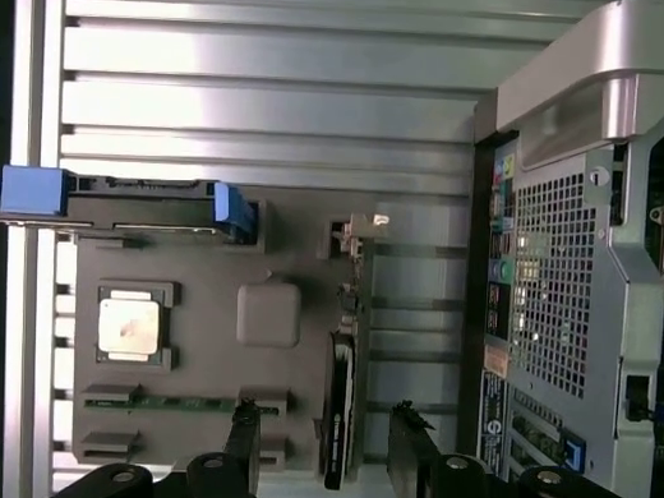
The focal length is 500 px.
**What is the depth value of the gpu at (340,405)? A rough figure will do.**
296 mm

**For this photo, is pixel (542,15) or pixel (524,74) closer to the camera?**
pixel (524,74)

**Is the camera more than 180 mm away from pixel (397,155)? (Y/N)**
Y

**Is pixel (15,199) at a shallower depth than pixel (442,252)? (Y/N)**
Y

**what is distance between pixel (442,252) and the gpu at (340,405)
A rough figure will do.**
147 mm

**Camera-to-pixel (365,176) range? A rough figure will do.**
379 mm

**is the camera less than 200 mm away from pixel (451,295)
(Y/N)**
N

